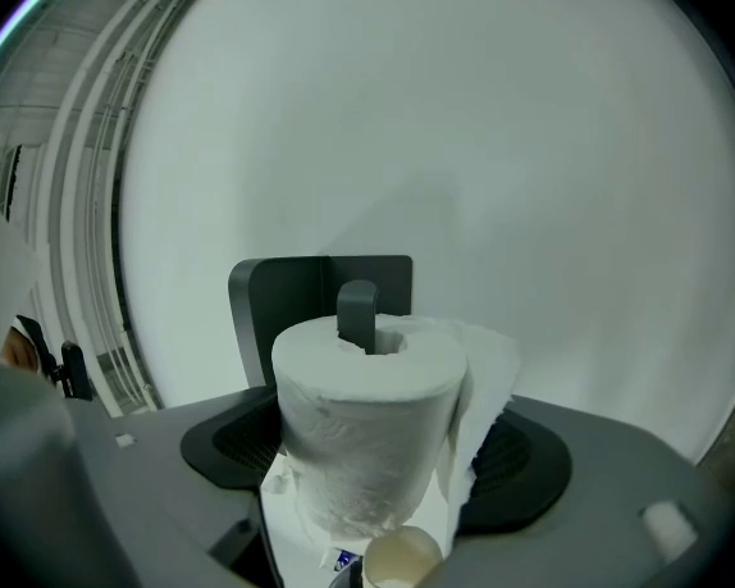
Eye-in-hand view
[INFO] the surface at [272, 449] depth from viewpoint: 8 centimetres.
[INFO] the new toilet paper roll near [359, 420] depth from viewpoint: 7 centimetres.
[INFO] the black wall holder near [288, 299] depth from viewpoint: 12 centimetres.
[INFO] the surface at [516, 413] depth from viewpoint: 6 centimetres.
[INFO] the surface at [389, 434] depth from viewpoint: 7 centimetres.
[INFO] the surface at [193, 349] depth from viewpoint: 21 centimetres.
